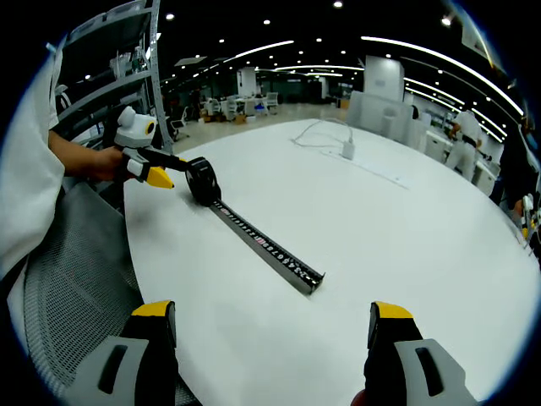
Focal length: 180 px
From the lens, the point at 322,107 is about 4.63 m away.
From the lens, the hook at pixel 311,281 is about 0.19 m away.
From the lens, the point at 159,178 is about 0.21 m away.
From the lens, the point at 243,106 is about 3.67 m away.
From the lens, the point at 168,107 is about 3.75 m away.
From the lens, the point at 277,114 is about 4.04 m away.
